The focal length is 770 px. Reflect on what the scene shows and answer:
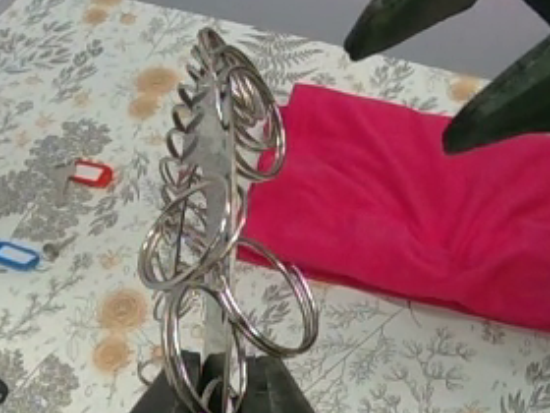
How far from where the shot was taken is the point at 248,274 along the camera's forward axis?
2.013ft

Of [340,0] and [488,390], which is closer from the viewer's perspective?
[488,390]

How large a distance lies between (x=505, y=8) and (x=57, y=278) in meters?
0.494

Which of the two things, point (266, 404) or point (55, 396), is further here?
point (55, 396)

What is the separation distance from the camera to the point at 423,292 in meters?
0.583

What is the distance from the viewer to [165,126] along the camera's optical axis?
73.6 cm

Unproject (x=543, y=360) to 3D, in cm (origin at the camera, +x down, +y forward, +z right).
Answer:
(11.3, 55.6, 19.5)

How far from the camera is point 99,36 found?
0.839 metres

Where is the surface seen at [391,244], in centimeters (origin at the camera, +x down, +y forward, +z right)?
(3.1, 60.9, 9.2)

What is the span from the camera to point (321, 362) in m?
0.558

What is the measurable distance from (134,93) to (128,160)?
0.319ft

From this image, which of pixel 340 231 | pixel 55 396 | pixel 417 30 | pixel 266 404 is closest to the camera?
pixel 266 404

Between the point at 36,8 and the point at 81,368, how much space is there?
488 mm

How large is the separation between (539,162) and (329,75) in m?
0.224

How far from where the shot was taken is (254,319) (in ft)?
1.914

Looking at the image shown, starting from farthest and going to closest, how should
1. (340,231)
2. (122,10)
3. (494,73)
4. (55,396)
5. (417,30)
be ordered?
(122,10)
(494,73)
(340,231)
(55,396)
(417,30)

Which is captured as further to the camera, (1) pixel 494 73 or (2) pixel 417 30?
(1) pixel 494 73

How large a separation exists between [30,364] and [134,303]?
0.302ft

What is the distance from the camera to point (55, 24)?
85.6 cm

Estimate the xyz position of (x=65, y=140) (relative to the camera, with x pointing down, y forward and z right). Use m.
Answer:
(-0.062, 0.726, -0.199)

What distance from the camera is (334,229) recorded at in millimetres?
621

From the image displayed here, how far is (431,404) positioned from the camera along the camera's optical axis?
53.4 cm

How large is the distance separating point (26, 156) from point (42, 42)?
17.9 centimetres
